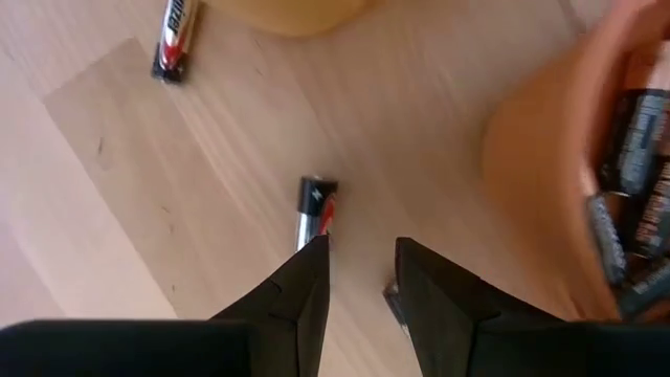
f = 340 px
offset from gripper axis to the loose silver battery @ x=314, y=213 = left: 0.7 inches / up: 0.2 inches
gripper approach distance the loose silver battery @ x=314, y=213 = 0.7 inches
